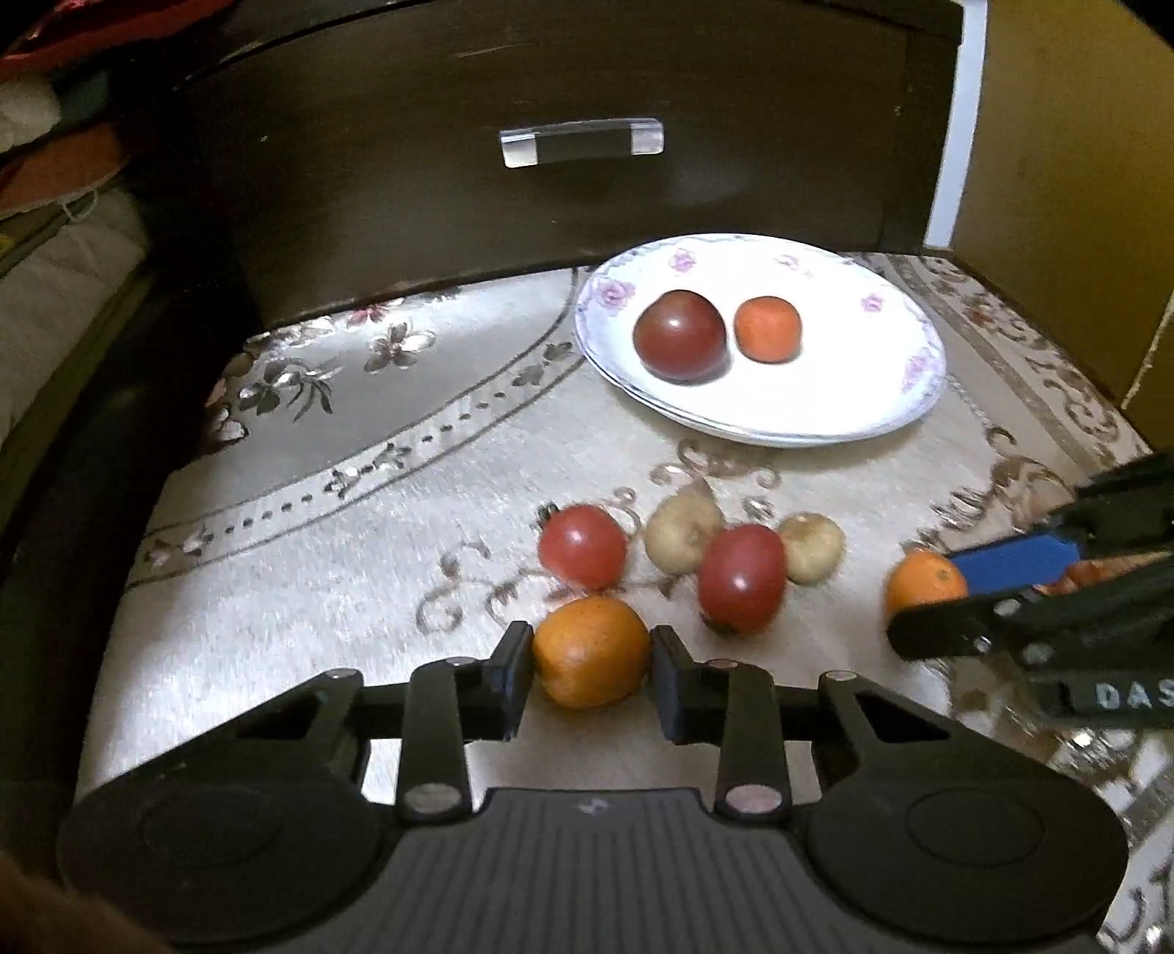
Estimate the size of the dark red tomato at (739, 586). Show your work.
True span ~ 3.4 cm
Edges: (729, 628), (756, 524)
Span in the image = sqrt((756 - 729)**2 + (628 - 524)**2) = 107 px
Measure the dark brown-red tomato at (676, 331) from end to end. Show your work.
True span ~ 4.1 cm
Edges: (653, 302), (710, 374)
Span in the image = sqrt((710 - 653)**2 + (374 - 302)**2) = 92 px
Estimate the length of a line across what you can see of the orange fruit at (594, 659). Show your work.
True span ~ 2.9 cm
Edges: (579, 598), (606, 705)
Span in the image = sqrt((606 - 579)**2 + (705 - 598)**2) = 110 px
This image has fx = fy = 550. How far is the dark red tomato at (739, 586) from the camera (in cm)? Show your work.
Distance from the camera = focal length * true span / span in the image = 550 * 3.4 / 107 = 17.5 cm
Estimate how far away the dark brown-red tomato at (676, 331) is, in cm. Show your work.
Distance from the camera = focal length * true span / span in the image = 550 * 4.1 / 92 = 24.5 cm
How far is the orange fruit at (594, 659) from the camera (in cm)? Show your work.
Distance from the camera = focal length * true span / span in the image = 550 * 2.9 / 110 = 14.5 cm
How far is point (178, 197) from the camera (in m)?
0.224
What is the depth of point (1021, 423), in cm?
22.8
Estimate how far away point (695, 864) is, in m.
0.049
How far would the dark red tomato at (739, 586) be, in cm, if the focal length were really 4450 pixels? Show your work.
Distance from the camera = focal length * true span / span in the image = 4450 * 3.4 / 107 = 141.4 cm
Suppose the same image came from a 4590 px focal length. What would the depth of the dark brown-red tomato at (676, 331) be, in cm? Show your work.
Distance from the camera = focal length * true span / span in the image = 4590 * 4.1 / 92 = 204.6 cm
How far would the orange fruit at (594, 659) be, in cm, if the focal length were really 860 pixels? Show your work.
Distance from the camera = focal length * true span / span in the image = 860 * 2.9 / 110 = 22.7 cm
